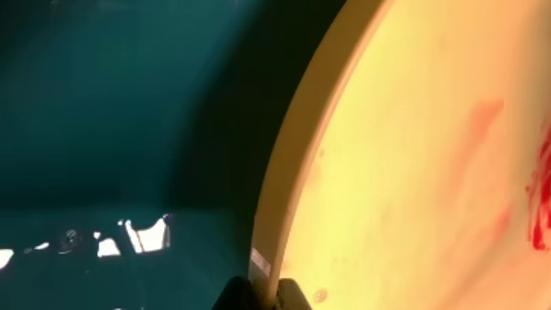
Work out which of pixel (37, 78) and pixel (238, 221) is closer to the camera.
Answer: Pixel (37, 78)
Pick the nearer of pixel (98, 15) and pixel (425, 35).
Answer: Pixel (98, 15)
Depth to pixel (343, 34), please.
Answer: 9.9 cm
I'd like the distance from the camera to pixel (346, 272).
Answer: 12.5 cm
What's the camera depth reading for pixel (300, 76)?
Answer: 10.7 cm
What's the length of the vector from pixel (238, 221) to pixel (98, 15)?
Answer: 5.5 cm
